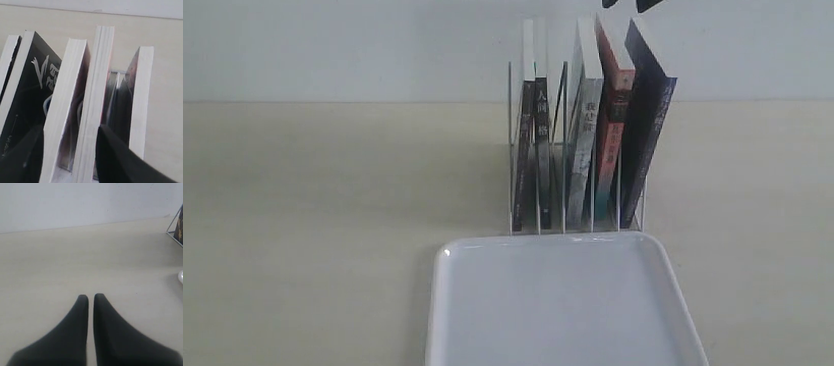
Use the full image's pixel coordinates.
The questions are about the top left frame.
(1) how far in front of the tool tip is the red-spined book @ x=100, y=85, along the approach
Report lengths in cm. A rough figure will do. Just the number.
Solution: 6
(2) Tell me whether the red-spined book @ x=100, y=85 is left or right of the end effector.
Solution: right
